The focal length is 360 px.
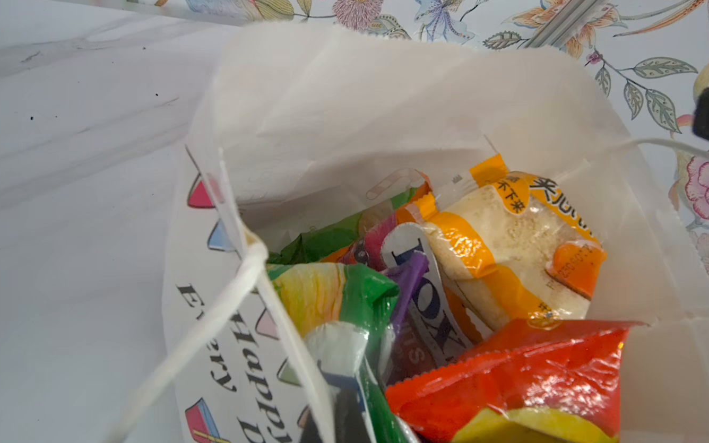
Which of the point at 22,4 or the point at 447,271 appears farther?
the point at 22,4

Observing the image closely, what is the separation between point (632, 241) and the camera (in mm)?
173

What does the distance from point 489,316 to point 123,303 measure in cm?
27.5

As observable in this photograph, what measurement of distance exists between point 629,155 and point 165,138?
0.377 metres

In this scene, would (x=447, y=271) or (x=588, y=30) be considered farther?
(x=588, y=30)

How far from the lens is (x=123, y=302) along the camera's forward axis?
0.928ft

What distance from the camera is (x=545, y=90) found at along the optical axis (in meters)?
0.174

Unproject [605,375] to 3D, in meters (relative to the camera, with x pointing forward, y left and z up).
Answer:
(0.130, -0.086, -0.049)

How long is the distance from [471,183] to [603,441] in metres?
0.107

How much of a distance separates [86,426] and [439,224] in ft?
0.895

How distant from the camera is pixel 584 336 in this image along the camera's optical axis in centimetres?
13.2

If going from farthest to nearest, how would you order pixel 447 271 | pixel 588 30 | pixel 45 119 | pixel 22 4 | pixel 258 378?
1. pixel 588 30
2. pixel 22 4
3. pixel 45 119
4. pixel 447 271
5. pixel 258 378

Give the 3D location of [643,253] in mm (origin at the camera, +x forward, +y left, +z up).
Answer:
(170, -131, -13)

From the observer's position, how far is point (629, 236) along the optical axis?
6.85 inches

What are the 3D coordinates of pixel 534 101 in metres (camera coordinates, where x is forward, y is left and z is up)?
(0.178, -0.088, 0.055)

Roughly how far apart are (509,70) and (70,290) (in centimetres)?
33.1

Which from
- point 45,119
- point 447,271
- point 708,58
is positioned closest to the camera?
point 447,271

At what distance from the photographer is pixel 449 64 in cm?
13.9

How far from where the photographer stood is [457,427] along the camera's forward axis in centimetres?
12.6

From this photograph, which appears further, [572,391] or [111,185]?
[111,185]

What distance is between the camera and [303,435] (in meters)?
0.077

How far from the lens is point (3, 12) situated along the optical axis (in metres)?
0.335

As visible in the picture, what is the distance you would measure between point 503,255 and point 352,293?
0.077 meters
